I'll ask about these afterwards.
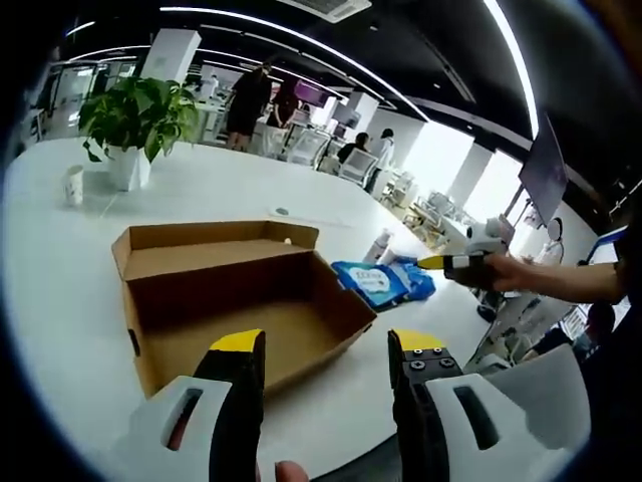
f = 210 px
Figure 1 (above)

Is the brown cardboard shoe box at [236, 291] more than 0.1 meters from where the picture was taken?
Yes

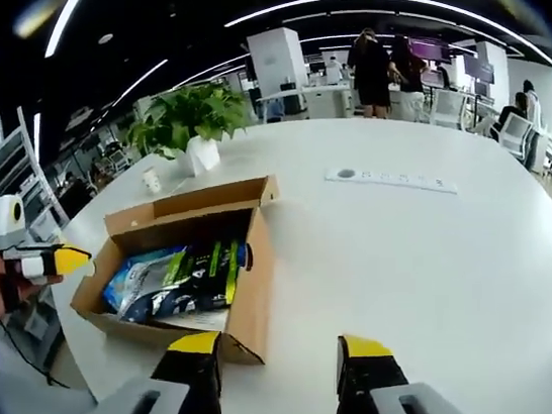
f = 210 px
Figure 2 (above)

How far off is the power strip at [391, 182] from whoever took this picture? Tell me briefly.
It's 0.39 meters away.

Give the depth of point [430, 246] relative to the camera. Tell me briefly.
0.24 meters.

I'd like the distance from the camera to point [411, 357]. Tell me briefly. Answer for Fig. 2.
Maybe 0.14 meters.

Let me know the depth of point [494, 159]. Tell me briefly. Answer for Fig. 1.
3.66 meters from the camera.

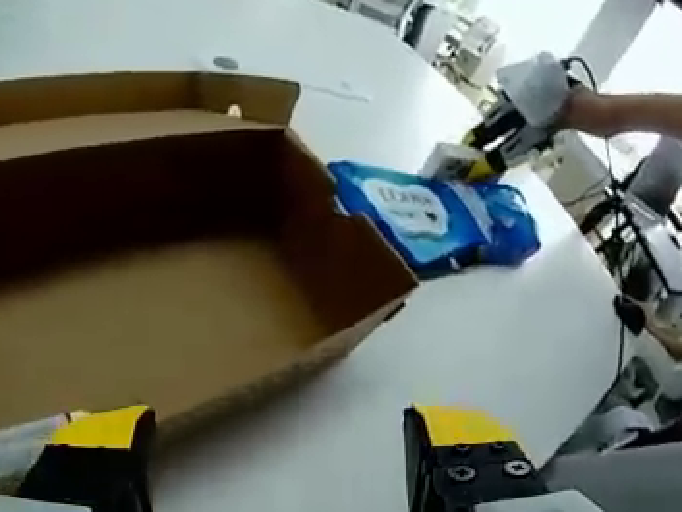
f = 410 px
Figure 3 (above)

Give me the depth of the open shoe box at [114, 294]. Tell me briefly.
Estimated at 0.23 meters.

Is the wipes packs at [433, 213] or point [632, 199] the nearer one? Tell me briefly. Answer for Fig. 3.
The wipes packs at [433, 213] sits closer.

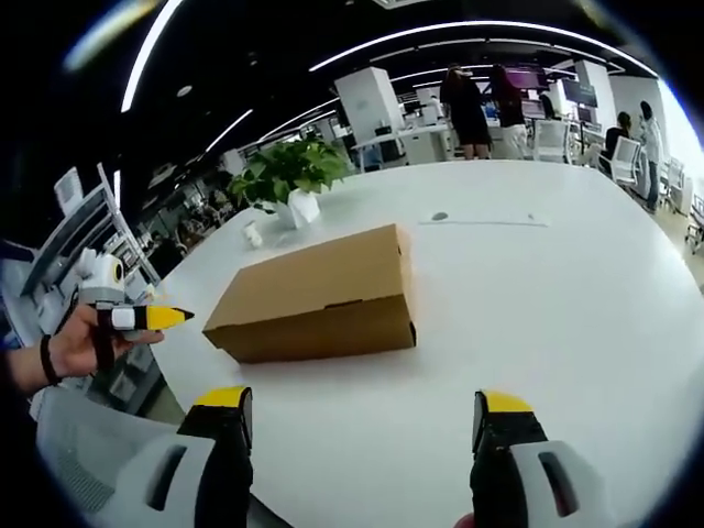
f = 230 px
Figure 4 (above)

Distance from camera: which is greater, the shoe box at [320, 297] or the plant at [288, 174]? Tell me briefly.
The farther one is the plant.

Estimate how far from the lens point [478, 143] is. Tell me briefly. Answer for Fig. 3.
Approximately 0.51 meters.

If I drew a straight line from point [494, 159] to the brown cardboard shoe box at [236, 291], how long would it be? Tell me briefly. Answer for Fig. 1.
I'd say 5.68 meters.

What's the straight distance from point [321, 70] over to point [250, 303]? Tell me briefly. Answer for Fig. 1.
6.98 meters or so.

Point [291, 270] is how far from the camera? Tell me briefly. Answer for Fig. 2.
Depth: 0.27 meters.

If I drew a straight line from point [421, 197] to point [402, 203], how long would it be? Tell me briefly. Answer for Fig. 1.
About 0.57 meters apart.

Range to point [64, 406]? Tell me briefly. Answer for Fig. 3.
Depth: 0.18 meters.

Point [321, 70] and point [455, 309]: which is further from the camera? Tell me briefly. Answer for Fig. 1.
Point [321, 70].

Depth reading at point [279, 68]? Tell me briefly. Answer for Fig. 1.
Approximately 4.67 meters.

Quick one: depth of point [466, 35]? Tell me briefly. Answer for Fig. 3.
Maybe 4.21 meters.

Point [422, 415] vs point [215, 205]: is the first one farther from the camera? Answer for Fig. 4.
No

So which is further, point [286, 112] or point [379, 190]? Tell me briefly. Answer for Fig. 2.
Point [286, 112] is the farther one.

